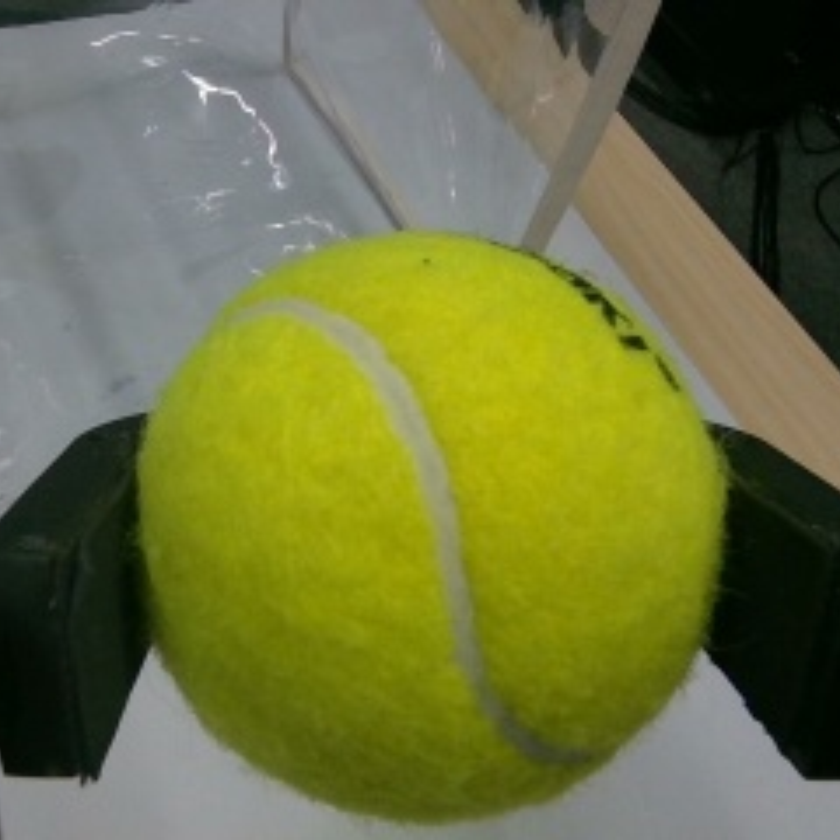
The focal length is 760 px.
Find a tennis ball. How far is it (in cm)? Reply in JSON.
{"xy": [435, 484], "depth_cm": 6.3}
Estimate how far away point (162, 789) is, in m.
0.243
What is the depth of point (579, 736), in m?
0.068
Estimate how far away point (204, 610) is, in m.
0.072
